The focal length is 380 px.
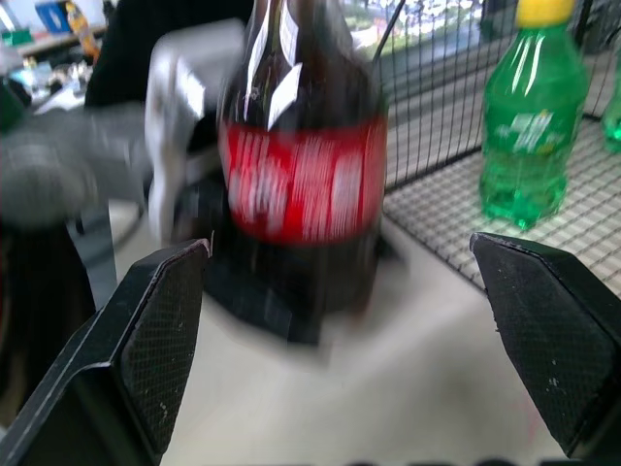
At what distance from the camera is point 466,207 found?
323 mm

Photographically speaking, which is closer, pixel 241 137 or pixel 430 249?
pixel 241 137

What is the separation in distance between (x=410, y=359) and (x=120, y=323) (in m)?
0.190

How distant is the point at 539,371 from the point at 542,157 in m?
0.219

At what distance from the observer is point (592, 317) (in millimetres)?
62

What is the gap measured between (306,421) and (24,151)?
22.0cm

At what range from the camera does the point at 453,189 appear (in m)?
0.344

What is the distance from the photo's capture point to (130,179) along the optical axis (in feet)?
0.708

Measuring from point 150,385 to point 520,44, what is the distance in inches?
10.53

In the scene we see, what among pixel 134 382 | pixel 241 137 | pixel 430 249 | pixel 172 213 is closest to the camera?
pixel 134 382

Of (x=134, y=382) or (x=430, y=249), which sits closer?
(x=134, y=382)

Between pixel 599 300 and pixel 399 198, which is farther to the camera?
pixel 399 198

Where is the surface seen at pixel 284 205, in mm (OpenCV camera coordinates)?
(-7, -9, 127)

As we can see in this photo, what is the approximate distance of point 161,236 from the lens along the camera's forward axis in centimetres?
17.2

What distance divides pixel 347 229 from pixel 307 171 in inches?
1.06

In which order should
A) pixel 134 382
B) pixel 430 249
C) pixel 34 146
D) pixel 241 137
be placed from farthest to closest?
pixel 430 249 → pixel 34 146 → pixel 241 137 → pixel 134 382

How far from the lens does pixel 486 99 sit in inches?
10.22

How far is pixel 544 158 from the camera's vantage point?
24.9 cm

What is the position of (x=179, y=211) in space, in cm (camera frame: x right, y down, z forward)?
(-5.3, -0.9, 16.2)

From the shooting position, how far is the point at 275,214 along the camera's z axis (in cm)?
12.9

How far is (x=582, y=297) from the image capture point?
0.211ft

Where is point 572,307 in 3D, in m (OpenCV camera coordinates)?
(0.046, 0.013, 0.065)
